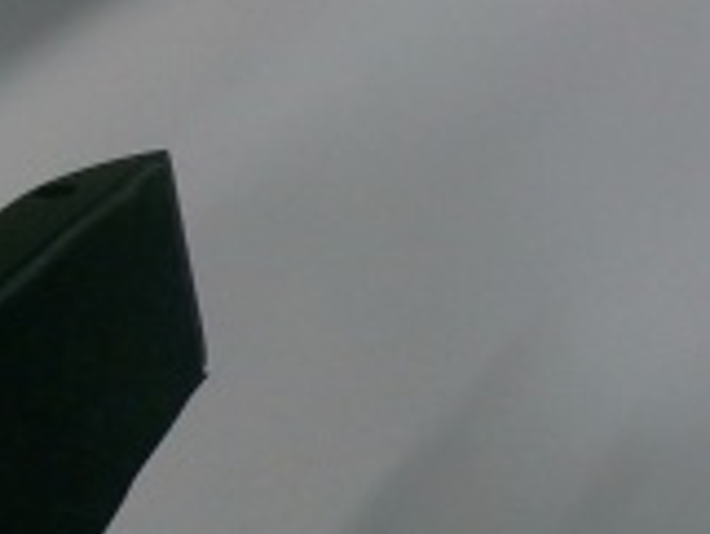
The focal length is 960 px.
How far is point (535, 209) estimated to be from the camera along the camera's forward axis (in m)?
0.15

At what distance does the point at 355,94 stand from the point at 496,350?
2.22 inches

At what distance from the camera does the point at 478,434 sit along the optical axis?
137mm

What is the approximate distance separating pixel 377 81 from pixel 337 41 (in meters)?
0.01

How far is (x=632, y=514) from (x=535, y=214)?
5.1 cm

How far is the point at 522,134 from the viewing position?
161mm

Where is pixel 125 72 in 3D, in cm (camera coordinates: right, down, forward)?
(-4.0, -3.6, 18.5)

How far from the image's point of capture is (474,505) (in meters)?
0.13

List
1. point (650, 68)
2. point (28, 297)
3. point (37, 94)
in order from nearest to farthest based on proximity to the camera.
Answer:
point (28, 297) → point (650, 68) → point (37, 94)

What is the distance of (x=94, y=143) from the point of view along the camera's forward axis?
17.8cm

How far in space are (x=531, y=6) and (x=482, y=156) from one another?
35 mm

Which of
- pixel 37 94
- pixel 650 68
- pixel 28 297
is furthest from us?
pixel 37 94

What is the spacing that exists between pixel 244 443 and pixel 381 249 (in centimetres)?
3.6

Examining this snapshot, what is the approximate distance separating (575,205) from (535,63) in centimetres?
3.1

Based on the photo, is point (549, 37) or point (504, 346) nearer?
point (504, 346)

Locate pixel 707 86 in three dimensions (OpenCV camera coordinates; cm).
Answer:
(6.2, -3.2, 15.9)

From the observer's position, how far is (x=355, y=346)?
0.15m

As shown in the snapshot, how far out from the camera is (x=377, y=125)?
168 mm

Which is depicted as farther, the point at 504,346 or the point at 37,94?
the point at 37,94

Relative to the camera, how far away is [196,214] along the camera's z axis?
166 millimetres

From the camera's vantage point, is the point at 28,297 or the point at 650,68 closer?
the point at 28,297

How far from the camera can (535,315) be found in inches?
5.69

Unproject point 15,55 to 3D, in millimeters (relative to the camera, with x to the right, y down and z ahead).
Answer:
(-61, -40, 192)
